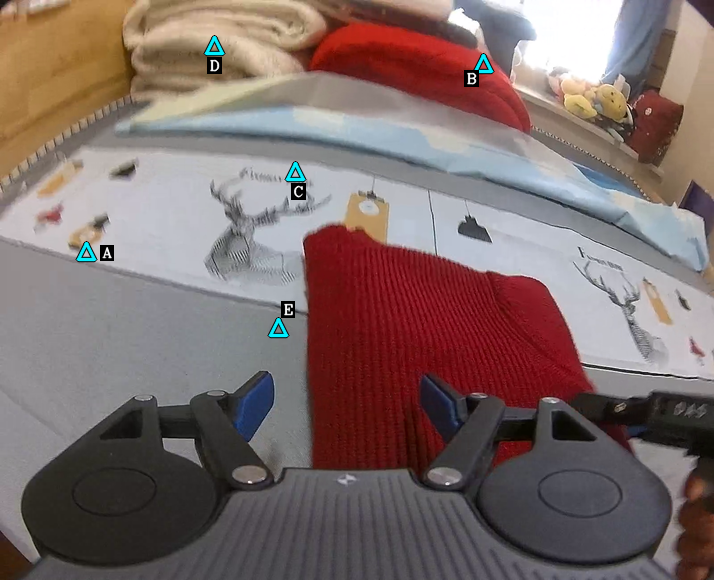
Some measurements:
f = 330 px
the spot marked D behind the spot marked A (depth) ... 10.5 inches
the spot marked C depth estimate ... 21.8 inches
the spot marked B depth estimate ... 26.0 inches
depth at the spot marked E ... 13.2 inches
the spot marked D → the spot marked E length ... 31.7 inches
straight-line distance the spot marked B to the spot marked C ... 23.5 inches
